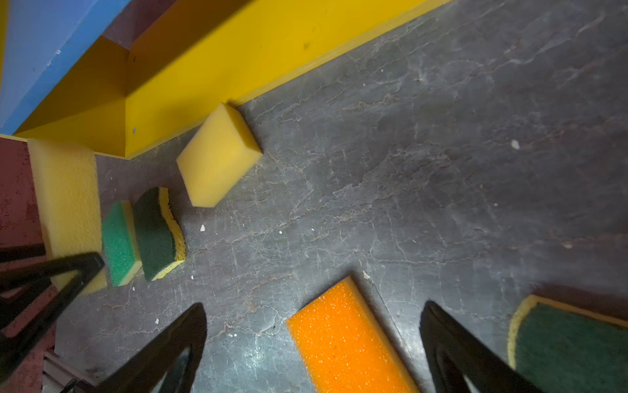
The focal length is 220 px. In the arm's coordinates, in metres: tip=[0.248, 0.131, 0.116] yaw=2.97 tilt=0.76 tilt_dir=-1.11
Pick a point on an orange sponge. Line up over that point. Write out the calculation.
Orange sponge: at (340, 341)
Going straight down, the gripper lands at: (372, 271)
Offset right in the image ≈ -0.022 m
Offset up in the image ≈ -0.049 m
Image right, in the arm's axes = (cos(yaw), sin(yaw)) = (cos(2.97), sin(2.97)) = (-0.985, 0.171)
Image up, in the arm's axes = (-sin(yaw), cos(yaw)) = (-0.171, -0.985)
Move = offset right * image right + offset up * image up = -0.022 * (-0.985, 0.171) + (-0.049) * (-0.171, -0.985) = (0.030, 0.045) m
New position = tip + move = (0.248, 0.131) + (0.030, 0.045) = (0.278, 0.176) m
Distance to move = sqrt(0.030^2 + 0.045^2) = 0.054 m
Lined up already (within 0.02 m)? 0.054 >= 0.02, so no
